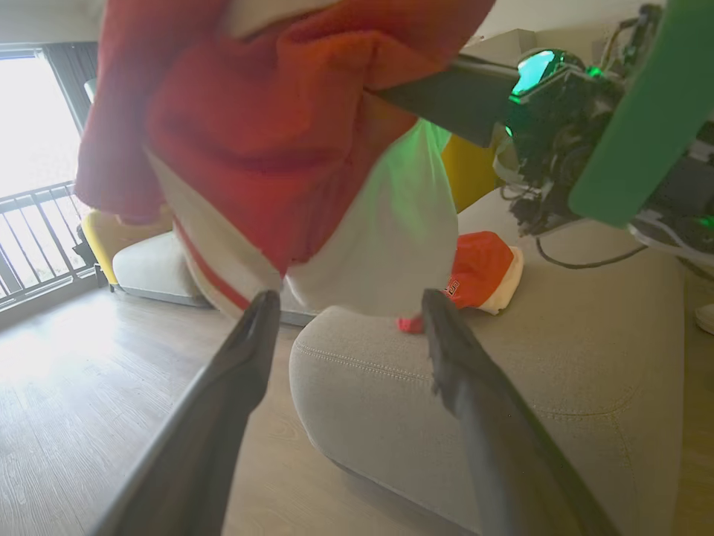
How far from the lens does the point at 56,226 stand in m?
3.02

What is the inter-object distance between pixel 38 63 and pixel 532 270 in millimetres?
4012

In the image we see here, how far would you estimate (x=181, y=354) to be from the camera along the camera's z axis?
1507mm

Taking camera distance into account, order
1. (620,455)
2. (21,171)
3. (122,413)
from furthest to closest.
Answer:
(21,171) → (122,413) → (620,455)

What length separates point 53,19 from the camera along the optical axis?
274.7cm

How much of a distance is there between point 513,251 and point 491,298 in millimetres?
121

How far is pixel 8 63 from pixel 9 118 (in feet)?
1.43

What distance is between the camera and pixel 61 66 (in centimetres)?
284.0

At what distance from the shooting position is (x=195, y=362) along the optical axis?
4.641ft

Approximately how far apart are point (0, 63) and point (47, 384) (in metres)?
2.75

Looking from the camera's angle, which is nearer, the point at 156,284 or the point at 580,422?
the point at 580,422

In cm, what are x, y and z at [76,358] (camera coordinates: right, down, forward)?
(-135.8, 43.8, 175.7)

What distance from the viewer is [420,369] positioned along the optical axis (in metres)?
0.49

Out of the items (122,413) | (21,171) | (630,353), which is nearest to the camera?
(630,353)

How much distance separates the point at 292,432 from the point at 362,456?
39.7 centimetres

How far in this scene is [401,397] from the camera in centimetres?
50.5

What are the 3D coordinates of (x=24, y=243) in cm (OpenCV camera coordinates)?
(-266.9, -19.9, 287.1)

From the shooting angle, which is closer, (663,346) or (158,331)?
(663,346)

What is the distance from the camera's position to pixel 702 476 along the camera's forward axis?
59.6 cm

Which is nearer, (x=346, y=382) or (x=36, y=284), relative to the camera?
(x=346, y=382)

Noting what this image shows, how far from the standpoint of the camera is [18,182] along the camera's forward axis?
280.5 cm

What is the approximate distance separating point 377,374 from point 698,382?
0.77 m

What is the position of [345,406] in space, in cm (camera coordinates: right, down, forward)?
(-1.9, 22.0, 59.1)
